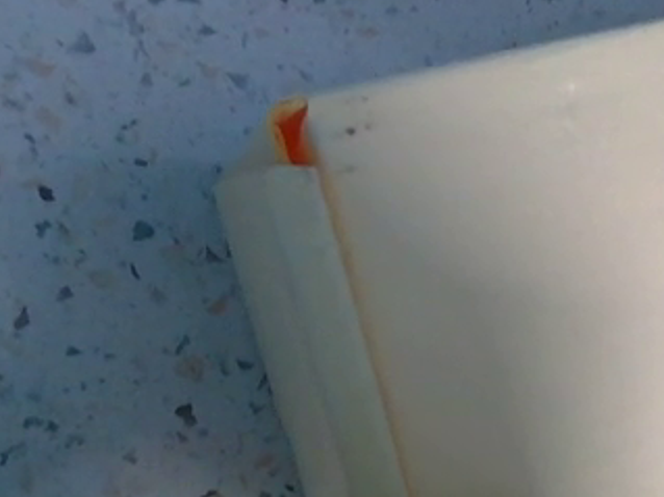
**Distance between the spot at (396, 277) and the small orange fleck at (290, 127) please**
Approx. 18 mm.

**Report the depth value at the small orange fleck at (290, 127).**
Approx. 83 mm.

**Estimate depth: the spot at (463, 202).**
Approx. 85 mm.

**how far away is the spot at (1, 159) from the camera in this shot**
Approx. 111 mm.

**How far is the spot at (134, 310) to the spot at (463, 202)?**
Approx. 52 mm.

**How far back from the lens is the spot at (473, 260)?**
Approx. 86 mm.

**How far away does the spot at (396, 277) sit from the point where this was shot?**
Approx. 83 mm.

